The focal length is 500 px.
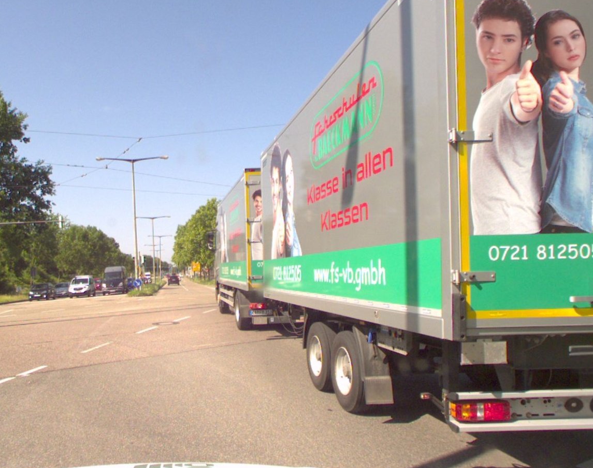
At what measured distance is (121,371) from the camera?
746cm

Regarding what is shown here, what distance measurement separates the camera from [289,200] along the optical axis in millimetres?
7449

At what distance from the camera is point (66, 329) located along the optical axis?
13.4 metres

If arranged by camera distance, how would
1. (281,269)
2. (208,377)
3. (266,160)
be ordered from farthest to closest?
(266,160), (281,269), (208,377)

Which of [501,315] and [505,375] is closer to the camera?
[501,315]

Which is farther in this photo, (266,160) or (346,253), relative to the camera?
(266,160)

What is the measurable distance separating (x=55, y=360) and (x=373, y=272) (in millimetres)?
6726

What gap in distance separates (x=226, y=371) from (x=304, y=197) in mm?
2950

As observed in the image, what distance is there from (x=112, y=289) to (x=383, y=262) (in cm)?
4082

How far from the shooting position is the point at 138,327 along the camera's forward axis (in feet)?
44.8

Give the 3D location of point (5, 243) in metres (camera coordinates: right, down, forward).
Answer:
(-25.77, 0.64, 40.19)

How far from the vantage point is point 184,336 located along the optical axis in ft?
37.6

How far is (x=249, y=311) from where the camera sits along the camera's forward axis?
12.2 meters

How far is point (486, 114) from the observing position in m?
3.35

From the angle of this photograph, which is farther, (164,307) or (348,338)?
(164,307)

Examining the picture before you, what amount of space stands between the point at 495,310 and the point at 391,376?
5.90 feet

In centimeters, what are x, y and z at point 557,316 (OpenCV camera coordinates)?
(144, 49, 337)

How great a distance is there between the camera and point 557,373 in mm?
5899

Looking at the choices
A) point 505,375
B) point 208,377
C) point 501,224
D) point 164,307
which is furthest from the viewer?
point 164,307

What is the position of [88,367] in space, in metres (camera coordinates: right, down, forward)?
(-3.47, 2.22, 7.76)

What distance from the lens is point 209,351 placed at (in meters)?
9.37

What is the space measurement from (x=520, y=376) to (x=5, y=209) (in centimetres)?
4611

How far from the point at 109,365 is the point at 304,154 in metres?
4.70
